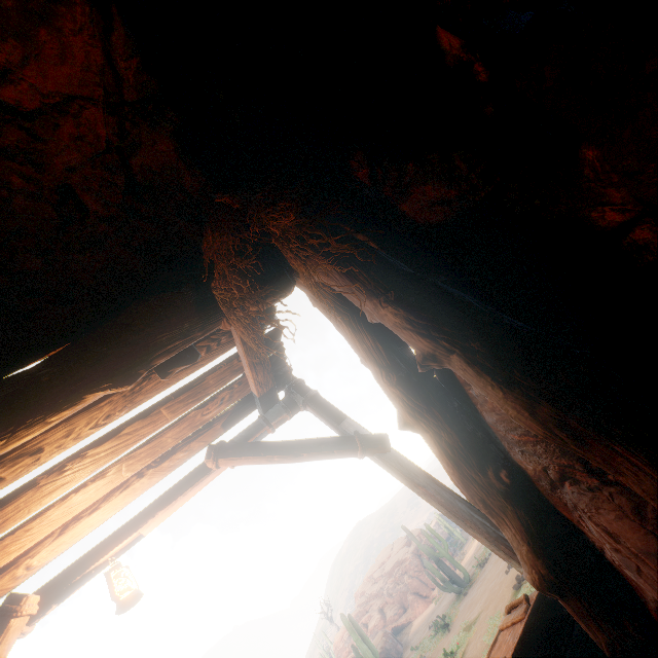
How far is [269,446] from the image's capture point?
3912 mm

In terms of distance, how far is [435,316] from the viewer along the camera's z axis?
1.79 m

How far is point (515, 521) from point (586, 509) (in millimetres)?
514

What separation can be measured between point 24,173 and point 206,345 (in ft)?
6.38

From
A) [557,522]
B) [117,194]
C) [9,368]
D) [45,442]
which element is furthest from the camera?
[45,442]

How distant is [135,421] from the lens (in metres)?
3.17

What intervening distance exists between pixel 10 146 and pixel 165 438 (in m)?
2.90

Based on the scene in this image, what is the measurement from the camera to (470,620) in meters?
11.8

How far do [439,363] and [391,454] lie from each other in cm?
244

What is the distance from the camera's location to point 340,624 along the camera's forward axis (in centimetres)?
6625

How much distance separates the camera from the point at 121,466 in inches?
131

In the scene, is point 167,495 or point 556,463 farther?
point 167,495

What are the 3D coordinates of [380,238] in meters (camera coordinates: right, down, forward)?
(0.38, -0.66, 2.39)

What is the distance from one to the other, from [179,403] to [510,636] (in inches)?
146

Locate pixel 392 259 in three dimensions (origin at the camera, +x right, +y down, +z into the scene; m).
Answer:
(0.42, -0.46, 2.16)

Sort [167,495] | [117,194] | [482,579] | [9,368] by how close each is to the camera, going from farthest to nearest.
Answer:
1. [482,579]
2. [167,495]
3. [9,368]
4. [117,194]

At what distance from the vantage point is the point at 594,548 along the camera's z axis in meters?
2.29

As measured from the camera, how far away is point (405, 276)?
1990mm

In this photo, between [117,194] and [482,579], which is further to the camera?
[482,579]

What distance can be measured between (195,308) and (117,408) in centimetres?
139

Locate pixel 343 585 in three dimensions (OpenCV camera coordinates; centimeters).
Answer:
(344, 5916, 7588)

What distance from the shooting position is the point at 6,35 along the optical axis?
1359mm

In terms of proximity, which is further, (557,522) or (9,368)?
(557,522)
